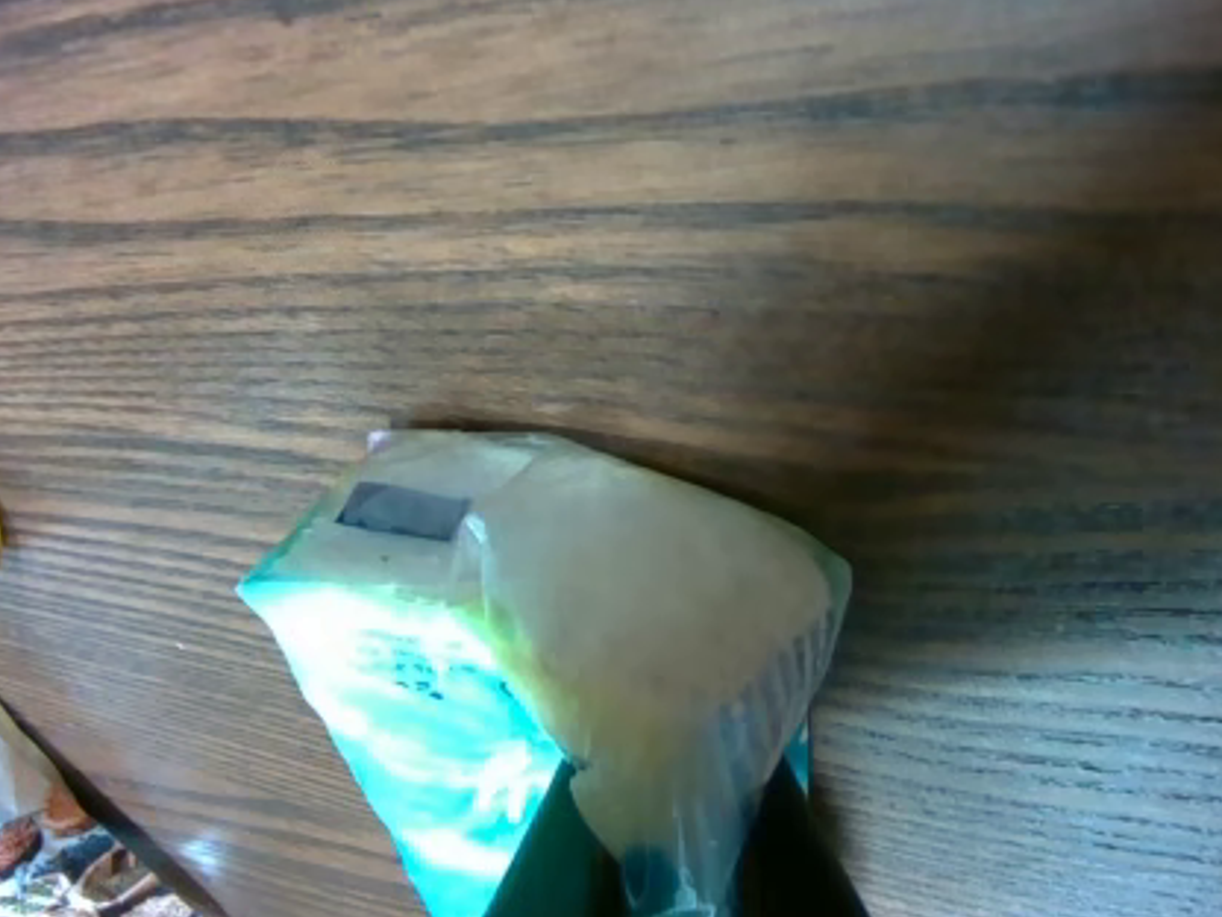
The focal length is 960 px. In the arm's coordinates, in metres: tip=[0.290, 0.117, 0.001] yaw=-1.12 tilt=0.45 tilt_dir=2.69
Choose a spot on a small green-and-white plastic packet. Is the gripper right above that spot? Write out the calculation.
Small green-and-white plastic packet: pixel (559, 645)
Where the gripper would land: (750, 700)
Gap right in the picture ≈ -0.011 m
Gap up in the picture ≈ 0.026 m
Picture right, in the arm's axes = (cos(yaw), sin(yaw)) = (cos(-1.12), sin(-1.12)) = (0.436, -0.900)
Picture up, in the arm's axes = (-sin(yaw), cos(yaw)) = (0.900, 0.436)
Move = gap right × picture right + gap up × picture up = -0.011 × (0.436, -0.900) + 0.026 × (0.900, 0.436) = (0.019, 0.021) m
New position = tip + move = (0.290, 0.117) + (0.019, 0.021) = (0.309, 0.138) m
Distance to move = √(0.019² + 0.021²) = 0.028 m
Lined up (within 0.02 m)? 0.028 ≥ 0.02, so no
